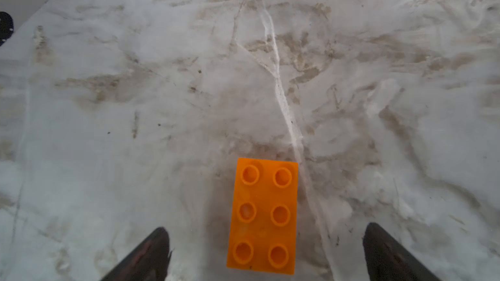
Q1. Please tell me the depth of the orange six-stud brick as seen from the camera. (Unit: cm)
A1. The scene depth at the orange six-stud brick is 10.7 centimetres.

